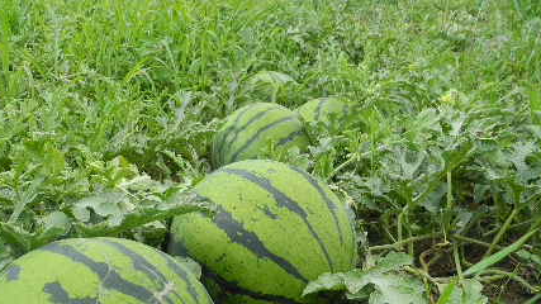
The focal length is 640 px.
how far the surface at <266, 234> from the surface at <15, 293>
[A] 31.8 cm
[B] 15.6 cm
-> A
how far away is the watermelon leaf at <380, 289> from the surface at <286, 276>
[A] 5.4 cm
[B] 11.6 cm
-> B
Give me the depth of the surface at <286, 276>.
[A] 81.1 cm
[B] 160.1 cm
[C] 57.7 cm
[D] 113.9 cm
-> A
Find the distance between the watermelon leaf at <380, 289> and the camera.
[A] 345.2 cm
[B] 128.8 cm
[C] 78.7 cm
[D] 210.9 cm
-> C
Could you check which is nearer to the camera, the surface at <266, 234> or the surface at <15, 293>?
[A] the surface at <266, 234>
[B] the surface at <15, 293>
-> B
What distance is the surface at <58, 275> from the camera at?
[A] 146.7 cm
[B] 68.0 cm
-> B
